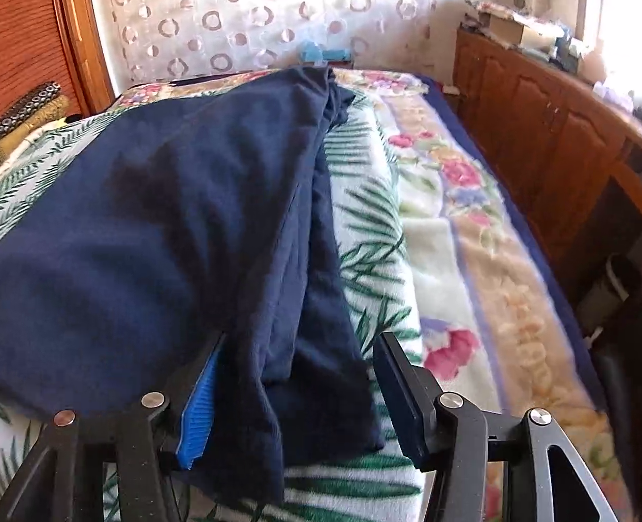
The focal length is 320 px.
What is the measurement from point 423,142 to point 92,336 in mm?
842

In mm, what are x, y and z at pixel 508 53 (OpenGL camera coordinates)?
(869, 936, -1033)

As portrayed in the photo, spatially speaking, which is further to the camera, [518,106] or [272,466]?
[518,106]

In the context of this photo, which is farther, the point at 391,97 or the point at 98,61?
the point at 98,61

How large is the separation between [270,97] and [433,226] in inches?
15.37

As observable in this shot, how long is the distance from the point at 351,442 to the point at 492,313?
35.8cm

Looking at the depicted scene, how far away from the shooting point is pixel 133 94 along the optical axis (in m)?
1.149

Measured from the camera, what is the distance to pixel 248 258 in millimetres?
131

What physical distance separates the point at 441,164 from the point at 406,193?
175 mm

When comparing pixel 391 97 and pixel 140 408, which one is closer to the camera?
pixel 140 408

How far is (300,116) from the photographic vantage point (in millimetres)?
186

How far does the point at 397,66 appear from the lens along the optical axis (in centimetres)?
166.9

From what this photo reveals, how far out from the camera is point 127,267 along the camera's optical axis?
13.5cm

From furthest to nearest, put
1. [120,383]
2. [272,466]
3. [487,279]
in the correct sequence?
[487,279] → [120,383] → [272,466]

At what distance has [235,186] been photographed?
153 mm

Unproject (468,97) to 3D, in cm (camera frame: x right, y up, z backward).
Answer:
(86.1, 93.1, -151.3)

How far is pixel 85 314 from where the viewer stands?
0.121 meters

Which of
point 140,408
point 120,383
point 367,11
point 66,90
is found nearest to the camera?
point 140,408

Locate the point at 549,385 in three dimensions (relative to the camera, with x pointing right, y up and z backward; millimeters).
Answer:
(283, -154, -295)

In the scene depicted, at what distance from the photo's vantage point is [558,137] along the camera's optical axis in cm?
84.2

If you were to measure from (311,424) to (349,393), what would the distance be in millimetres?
18

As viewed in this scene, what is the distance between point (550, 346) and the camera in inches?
13.14

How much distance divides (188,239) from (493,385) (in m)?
0.348
